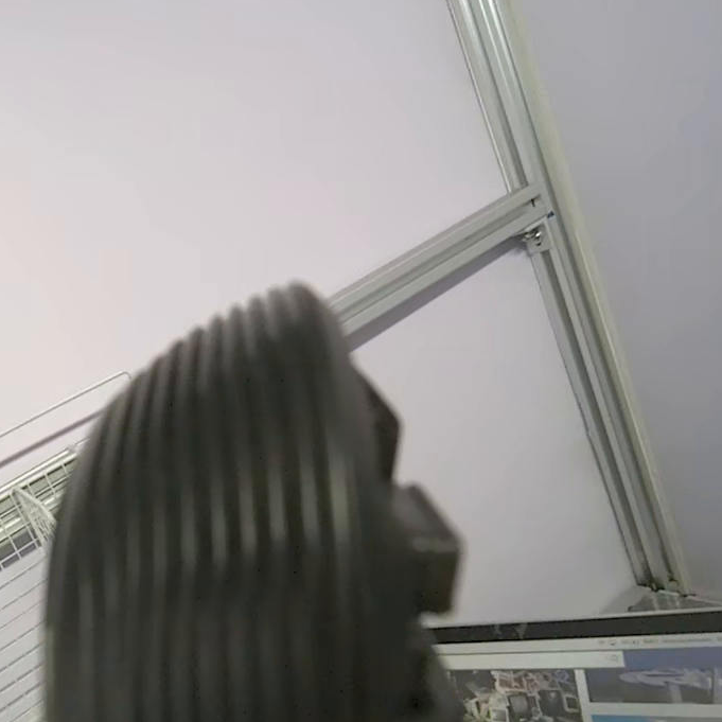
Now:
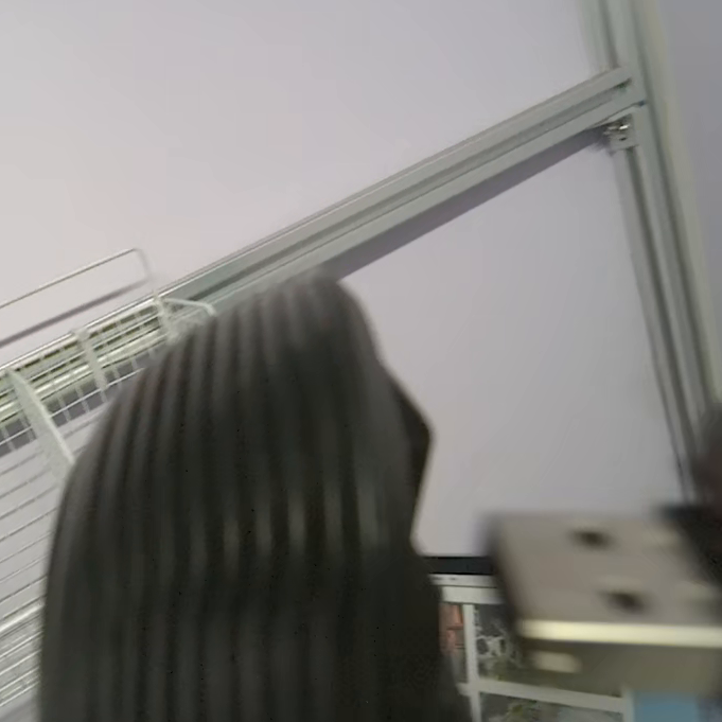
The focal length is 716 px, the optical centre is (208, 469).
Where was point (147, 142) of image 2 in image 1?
[129, 277]
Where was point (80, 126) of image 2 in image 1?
[69, 268]
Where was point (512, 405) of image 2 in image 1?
[466, 481]
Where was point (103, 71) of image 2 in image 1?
[88, 220]
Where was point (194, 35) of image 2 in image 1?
[165, 184]
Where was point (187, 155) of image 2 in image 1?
[164, 285]
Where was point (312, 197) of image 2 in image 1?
hidden
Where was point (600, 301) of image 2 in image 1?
[534, 383]
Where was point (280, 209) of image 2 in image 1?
hidden
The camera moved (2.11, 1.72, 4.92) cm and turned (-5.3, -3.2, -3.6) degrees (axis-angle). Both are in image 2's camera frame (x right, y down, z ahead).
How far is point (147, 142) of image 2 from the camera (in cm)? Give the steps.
Same point in image 1: (129, 277)
Lens distortion: small, but non-square pixels can throw off triangulation
Estimated depth: about 48.6 cm
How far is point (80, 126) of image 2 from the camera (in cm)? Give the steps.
Same point in image 1: (69, 268)
Lens distortion: small, but non-square pixels can throw off triangulation
Estimated depth: about 46.9 cm
